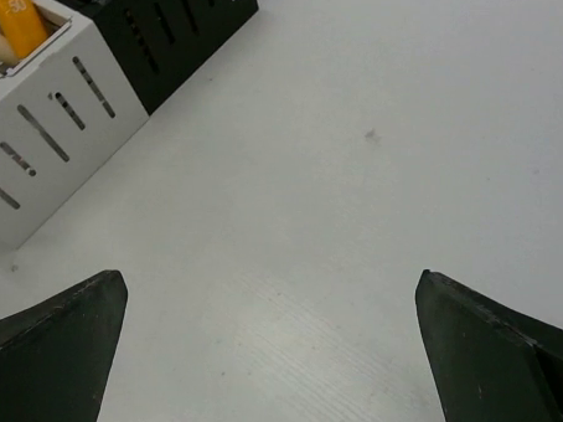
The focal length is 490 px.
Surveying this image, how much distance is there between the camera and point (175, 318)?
39.5cm

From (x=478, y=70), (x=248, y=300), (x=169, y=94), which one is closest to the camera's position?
(x=248, y=300)

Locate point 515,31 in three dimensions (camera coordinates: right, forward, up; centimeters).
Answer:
(23.2, 48.8, 17.8)

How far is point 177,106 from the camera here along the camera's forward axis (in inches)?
20.30

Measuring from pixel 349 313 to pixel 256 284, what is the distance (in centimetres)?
7.8

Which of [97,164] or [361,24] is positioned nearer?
[97,164]

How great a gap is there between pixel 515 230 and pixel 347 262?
0.132 meters

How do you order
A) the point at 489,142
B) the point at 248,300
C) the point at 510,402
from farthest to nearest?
1. the point at 489,142
2. the point at 248,300
3. the point at 510,402

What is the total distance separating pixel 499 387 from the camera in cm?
9.4

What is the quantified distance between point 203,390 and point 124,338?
0.083m

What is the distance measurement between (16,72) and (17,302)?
199 mm

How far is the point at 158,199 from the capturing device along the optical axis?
459mm

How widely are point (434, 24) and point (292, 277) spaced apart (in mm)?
313

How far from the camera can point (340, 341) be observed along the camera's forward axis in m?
0.363

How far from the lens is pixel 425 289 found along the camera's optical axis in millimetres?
141

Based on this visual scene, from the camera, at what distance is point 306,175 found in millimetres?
443

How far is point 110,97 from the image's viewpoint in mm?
459

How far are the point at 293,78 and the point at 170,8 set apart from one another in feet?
0.455

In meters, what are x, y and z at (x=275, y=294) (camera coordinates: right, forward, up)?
(-0.005, 0.391, -0.067)

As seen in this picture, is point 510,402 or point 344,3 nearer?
point 510,402

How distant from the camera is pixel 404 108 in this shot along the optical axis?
1.516 ft

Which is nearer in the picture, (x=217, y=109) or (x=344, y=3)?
(x=217, y=109)

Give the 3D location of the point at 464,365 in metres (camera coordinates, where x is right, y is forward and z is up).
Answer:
(0.042, 0.112, -0.035)
